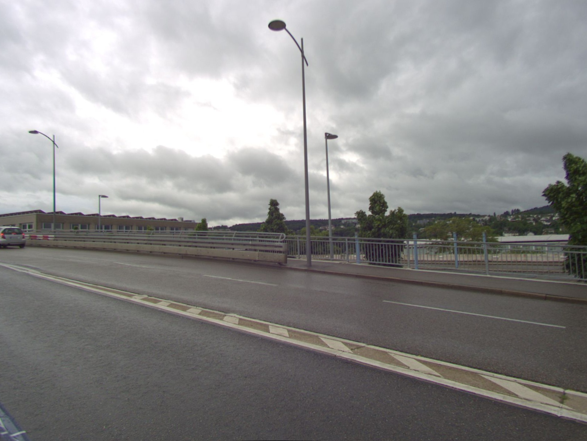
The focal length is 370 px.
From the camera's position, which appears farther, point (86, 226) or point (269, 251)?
point (86, 226)

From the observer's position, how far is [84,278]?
1118cm

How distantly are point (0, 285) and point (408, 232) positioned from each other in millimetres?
13625

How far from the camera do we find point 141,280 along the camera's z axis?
10.2 metres

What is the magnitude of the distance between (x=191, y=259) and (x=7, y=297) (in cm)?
980

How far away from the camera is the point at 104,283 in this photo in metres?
9.67

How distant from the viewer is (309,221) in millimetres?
13647

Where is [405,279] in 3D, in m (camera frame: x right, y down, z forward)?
(3.28, 1.68, 10.89)

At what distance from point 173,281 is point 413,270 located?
7930mm

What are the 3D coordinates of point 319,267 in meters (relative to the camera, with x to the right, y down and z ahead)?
(0.94, 1.65, 13.43)

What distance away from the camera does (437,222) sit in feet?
211

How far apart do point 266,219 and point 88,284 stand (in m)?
9.99

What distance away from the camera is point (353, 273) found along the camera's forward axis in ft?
39.4

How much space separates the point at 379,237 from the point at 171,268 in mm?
8131

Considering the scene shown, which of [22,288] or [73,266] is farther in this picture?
[73,266]

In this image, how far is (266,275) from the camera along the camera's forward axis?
39.2 ft

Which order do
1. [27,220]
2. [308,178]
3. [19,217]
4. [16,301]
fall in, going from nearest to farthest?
[16,301], [308,178], [27,220], [19,217]

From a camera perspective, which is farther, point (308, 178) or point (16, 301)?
point (308, 178)

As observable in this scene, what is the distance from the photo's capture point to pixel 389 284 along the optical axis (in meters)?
10.7

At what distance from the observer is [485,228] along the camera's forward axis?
193 ft

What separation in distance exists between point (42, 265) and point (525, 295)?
16152mm

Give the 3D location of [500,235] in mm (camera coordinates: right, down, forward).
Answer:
(34524, 2373, 62714)

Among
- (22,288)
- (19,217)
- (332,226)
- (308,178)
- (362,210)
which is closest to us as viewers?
(22,288)
